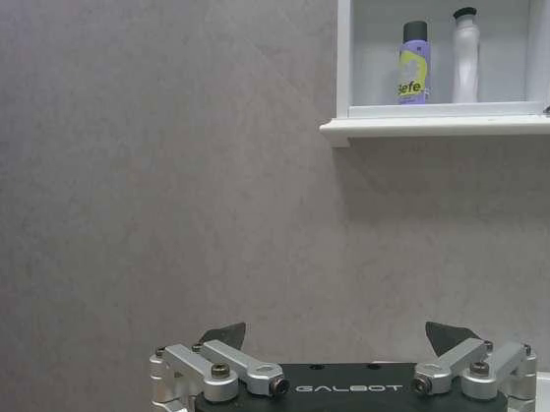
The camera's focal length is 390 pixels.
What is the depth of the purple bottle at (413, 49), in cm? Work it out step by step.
Actual size ≈ 11.9 cm
Edges: (412, 104), (415, 20)
Apparent size = √((415 - 412)² + (104 - 20)²) = 84 px
Depth = focal length · actual size / apparent size = 390 · 11.9 / 84 = 55.2 cm
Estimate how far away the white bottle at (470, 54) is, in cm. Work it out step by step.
Actual size ≈ 3.3 cm
Edges: (455, 54), (479, 55)
Apparent size = √((479 - 455)² + (55 - 54)²) = 24 px
Depth = focal length · actual size / apparent size = 390 · 3.3 / 24 = 53.6 cm
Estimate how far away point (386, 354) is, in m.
0.66
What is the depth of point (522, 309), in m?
0.62
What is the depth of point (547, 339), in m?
0.61
